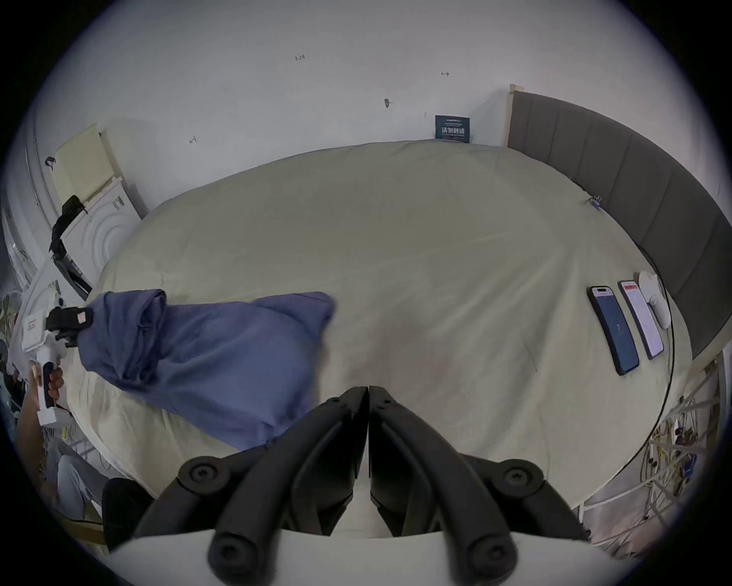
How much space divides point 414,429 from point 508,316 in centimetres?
22.1

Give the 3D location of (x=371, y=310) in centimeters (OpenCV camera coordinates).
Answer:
(0.6, 2.0, 25.2)

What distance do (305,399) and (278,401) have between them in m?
0.03

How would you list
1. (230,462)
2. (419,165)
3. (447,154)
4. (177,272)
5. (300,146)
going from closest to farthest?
(230,462) < (177,272) < (419,165) < (447,154) < (300,146)

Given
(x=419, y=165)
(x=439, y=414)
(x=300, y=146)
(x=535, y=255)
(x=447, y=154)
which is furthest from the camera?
(x=300, y=146)

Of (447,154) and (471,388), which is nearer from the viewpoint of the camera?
(471,388)

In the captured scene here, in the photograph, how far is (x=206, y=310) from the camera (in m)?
0.26

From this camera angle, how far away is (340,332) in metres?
0.24

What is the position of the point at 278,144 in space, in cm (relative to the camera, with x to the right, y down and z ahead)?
(-41.3, -69.7, 80.8)

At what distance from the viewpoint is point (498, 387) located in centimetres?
17.7

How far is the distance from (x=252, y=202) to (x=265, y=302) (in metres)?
0.40

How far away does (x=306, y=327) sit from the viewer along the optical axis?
0.24 metres

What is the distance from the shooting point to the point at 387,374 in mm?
205

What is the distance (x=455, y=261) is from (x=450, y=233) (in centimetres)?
6.6

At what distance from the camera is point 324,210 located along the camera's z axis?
0.41 metres

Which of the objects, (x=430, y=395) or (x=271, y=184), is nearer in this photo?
(x=430, y=395)

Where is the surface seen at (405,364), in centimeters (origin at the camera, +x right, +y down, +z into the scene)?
(4.0, 7.2, 20.8)

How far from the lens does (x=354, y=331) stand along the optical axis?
0.781 feet

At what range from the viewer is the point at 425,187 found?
1.407 ft

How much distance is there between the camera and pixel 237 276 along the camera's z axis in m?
0.31

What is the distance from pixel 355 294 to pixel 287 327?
92 mm

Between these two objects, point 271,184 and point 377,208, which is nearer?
point 377,208

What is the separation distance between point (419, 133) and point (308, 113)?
51.2 centimetres
